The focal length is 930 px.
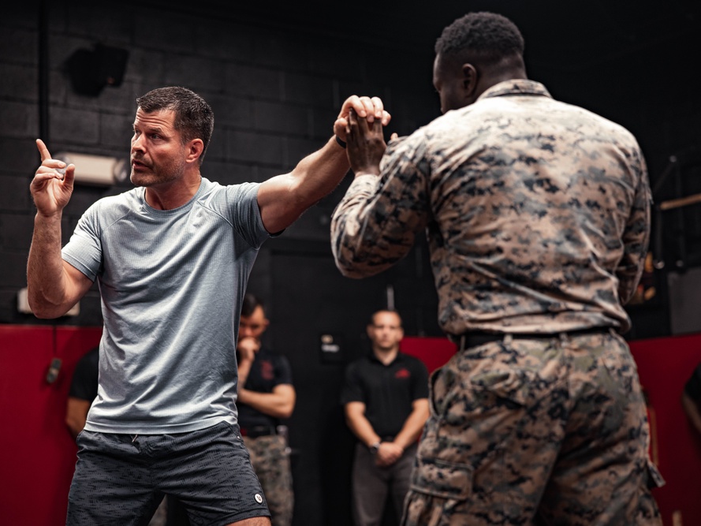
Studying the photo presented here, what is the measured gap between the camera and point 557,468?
1922 mm

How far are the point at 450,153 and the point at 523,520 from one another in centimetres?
77

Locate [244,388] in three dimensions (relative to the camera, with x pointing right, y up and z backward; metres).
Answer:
(-0.67, -0.79, -5.90)

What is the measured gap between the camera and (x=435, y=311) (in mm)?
7679

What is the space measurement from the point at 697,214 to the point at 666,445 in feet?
6.34

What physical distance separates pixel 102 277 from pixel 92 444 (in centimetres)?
49

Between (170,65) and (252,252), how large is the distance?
4203 mm

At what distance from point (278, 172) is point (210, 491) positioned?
4.67m

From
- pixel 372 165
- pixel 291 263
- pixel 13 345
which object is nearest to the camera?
pixel 372 165

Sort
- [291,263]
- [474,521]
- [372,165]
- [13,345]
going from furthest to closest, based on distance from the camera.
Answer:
[291,263], [13,345], [372,165], [474,521]

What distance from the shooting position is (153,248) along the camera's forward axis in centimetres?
264

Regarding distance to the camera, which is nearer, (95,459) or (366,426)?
(95,459)

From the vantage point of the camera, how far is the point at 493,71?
7.03ft

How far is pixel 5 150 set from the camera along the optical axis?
590 cm

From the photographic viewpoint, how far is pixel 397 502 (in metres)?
6.35

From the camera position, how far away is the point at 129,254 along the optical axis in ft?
8.66

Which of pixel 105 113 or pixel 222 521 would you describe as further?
pixel 105 113

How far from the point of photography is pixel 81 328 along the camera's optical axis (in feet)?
18.7

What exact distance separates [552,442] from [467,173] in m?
0.58

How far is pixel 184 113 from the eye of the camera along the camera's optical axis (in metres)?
2.80

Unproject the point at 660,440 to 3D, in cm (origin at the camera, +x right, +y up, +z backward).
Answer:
(244, -140, -735)

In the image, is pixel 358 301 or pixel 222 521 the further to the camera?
pixel 358 301

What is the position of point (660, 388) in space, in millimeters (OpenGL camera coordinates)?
(2468, -999, -7421)
